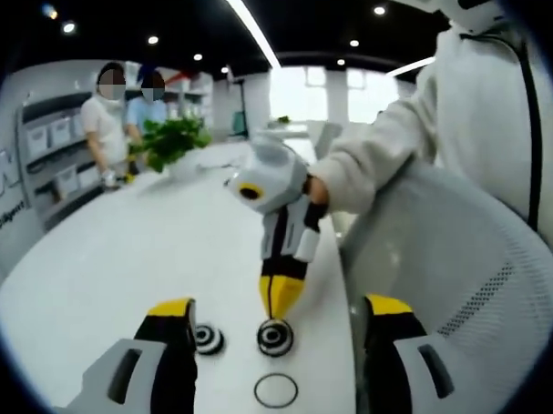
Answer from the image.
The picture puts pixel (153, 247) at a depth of 35.7 cm.
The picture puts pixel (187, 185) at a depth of 73.0 cm.
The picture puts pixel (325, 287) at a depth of 25.8 cm.
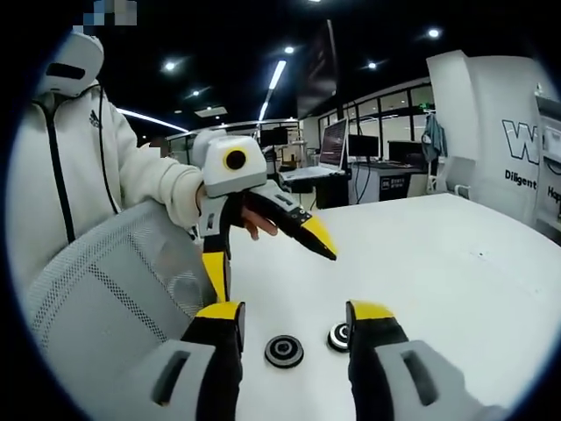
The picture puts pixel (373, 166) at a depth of 203.4 cm.
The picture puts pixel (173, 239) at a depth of 27.4 cm.
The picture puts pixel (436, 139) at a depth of 158.2 cm.
